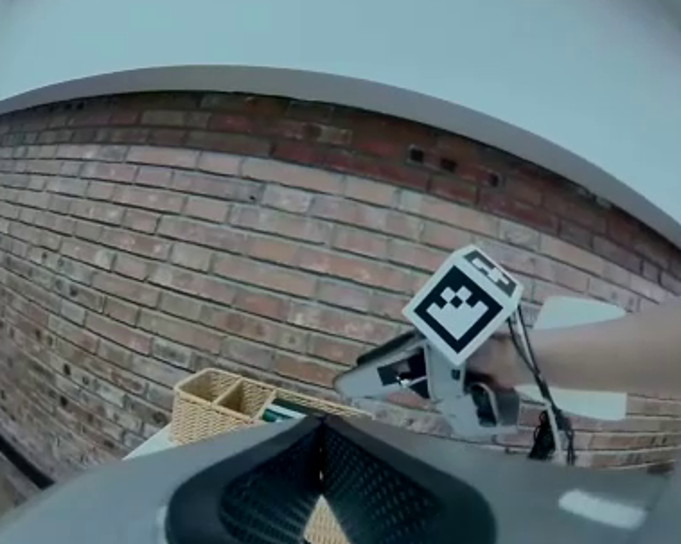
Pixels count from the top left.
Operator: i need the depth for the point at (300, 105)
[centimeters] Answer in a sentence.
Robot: The point at (300, 105) sits 60.6 cm from the camera.
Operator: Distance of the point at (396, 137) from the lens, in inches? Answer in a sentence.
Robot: Relative to the camera, the point at (396, 137) sits at a depth of 23.7 in.
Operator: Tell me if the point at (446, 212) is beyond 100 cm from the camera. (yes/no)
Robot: no
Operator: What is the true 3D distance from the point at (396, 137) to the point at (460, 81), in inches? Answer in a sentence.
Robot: The actual distance between the point at (396, 137) and the point at (460, 81) is close to 7.4 in.
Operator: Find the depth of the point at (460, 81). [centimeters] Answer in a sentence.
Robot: The distance from the camera to the point at (460, 81) is 46.3 cm.
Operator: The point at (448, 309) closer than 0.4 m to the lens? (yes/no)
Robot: yes
